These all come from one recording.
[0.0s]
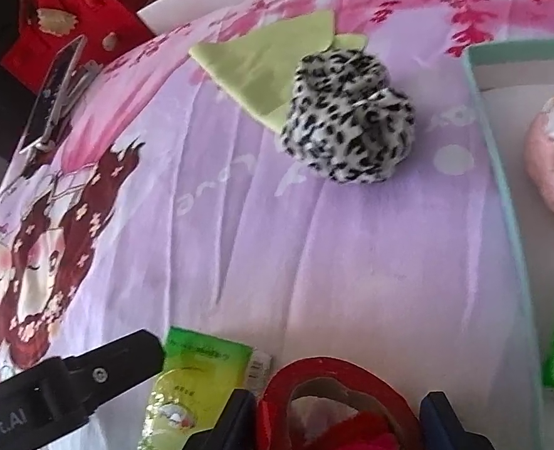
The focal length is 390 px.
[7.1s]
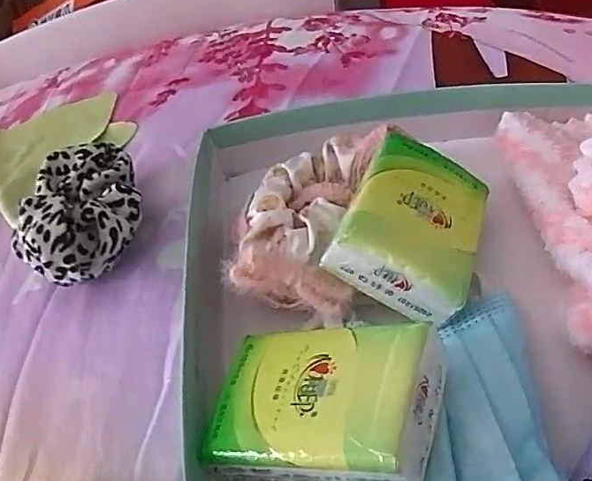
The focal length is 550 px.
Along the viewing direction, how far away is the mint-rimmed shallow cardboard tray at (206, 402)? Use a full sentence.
Measured from the camera, the mint-rimmed shallow cardboard tray at (206, 402) is 17 centimetres away.
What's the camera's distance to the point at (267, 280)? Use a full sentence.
The depth of the point at (267, 280) is 18 centimetres.
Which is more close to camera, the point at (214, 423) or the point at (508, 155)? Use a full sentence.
Of the point at (214, 423) and the point at (508, 155), nearest the camera position is the point at (214, 423).
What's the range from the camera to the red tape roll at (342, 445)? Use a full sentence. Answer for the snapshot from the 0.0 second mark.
From the lens, the red tape roll at (342, 445) is about 9 centimetres away.
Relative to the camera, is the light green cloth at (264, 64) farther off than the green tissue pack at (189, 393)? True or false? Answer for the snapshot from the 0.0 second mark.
true
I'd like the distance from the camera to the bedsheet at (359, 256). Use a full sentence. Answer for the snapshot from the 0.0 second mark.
The bedsheet at (359, 256) lies at roughly 16 centimetres from the camera.
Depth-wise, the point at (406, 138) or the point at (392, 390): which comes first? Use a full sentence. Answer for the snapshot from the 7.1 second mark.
In the depth comparison of the point at (406, 138) and the point at (392, 390), the closer one is the point at (392, 390).
